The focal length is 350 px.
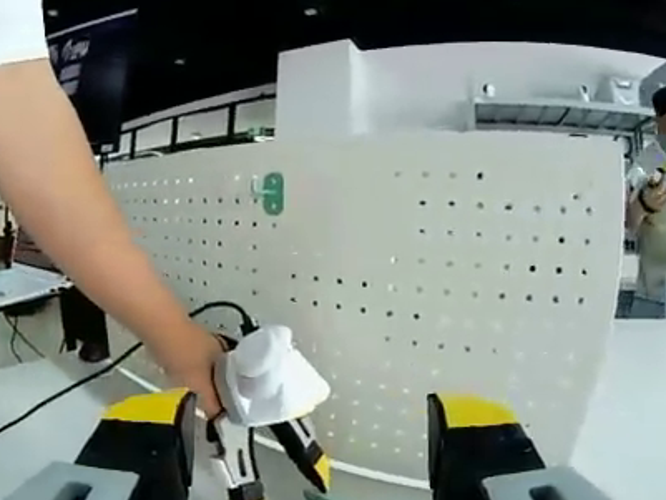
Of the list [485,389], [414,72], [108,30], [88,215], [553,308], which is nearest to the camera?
[88,215]

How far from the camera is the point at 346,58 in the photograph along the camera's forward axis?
265.4 cm

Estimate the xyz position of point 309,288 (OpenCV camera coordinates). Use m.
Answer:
(-0.023, 0.039, 0.359)

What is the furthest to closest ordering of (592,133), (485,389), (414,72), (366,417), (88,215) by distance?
(414,72) > (592,133) > (366,417) > (485,389) > (88,215)

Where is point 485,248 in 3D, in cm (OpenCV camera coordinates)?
(13.4, 0.0, 28.9)

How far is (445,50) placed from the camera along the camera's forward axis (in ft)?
8.255

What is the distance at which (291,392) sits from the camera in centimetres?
24.1

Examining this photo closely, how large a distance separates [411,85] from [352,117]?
1.925 ft

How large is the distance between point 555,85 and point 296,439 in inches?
117.86

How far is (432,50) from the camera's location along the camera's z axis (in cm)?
256.5

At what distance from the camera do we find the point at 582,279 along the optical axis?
25.4 centimetres

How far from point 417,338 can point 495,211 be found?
135 millimetres

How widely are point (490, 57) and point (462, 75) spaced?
310 mm

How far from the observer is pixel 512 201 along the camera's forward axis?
0.275 m

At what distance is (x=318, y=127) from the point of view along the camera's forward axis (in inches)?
110.19

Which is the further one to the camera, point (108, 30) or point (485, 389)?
point (108, 30)

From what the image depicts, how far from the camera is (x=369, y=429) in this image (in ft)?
1.136

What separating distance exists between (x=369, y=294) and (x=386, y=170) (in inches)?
4.66

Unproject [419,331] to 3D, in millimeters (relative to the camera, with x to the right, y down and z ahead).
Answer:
(81, 76, 318)

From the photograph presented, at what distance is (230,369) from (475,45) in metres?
3.077

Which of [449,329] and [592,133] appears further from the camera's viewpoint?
[592,133]

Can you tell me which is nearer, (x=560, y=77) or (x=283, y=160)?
(x=283, y=160)

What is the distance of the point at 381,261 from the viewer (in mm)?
327
